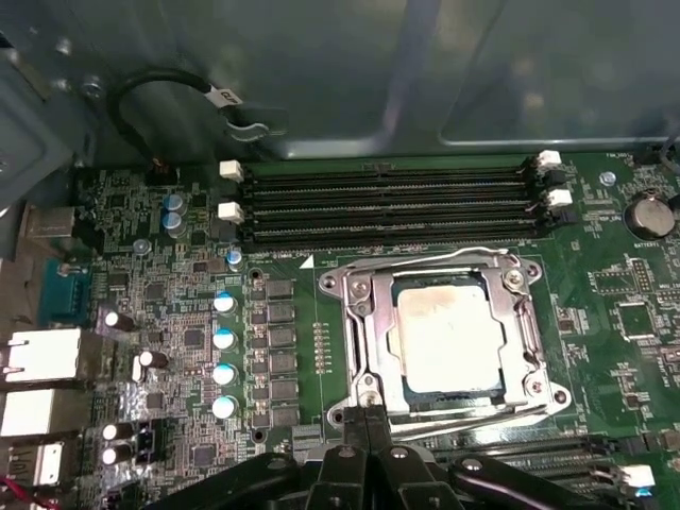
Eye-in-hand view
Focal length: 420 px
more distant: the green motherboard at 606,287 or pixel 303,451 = the green motherboard at 606,287
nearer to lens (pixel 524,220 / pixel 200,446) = pixel 200,446
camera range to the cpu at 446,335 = 175 mm
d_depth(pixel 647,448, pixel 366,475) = 73 mm
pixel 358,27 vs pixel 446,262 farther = pixel 446,262
